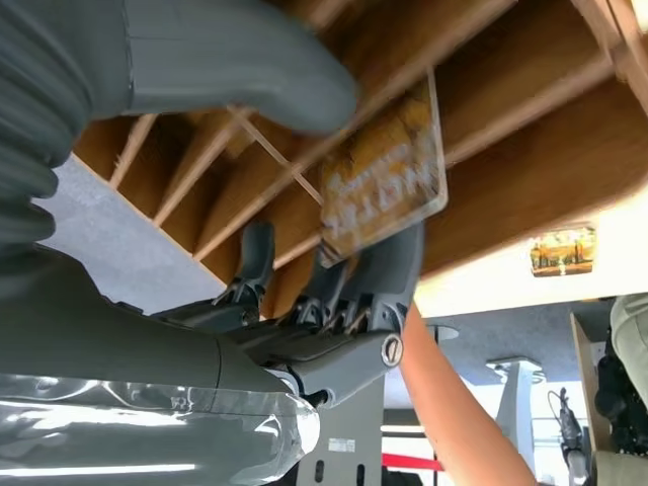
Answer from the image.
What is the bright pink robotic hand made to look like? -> The robotic hand is dark grey, not pink.
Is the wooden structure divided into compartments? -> Yes, it is split into several compartments.
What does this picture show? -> A dark grey robotic hand holds a small flat card in front of a wooden structure divided into compartments, with a room in the background.
How far into the scene is the point at (x=172, y=150), counting from the camera? -> It's about 26.8 cm away.
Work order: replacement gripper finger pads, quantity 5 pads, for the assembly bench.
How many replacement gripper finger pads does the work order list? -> The work order lists 5 pads.
Depth reading at the point at (x=543, y=152)? -> Around 16.0 cm.
Estimate depth: the point at (x=596, y=138). -> Around 14.2 cm.
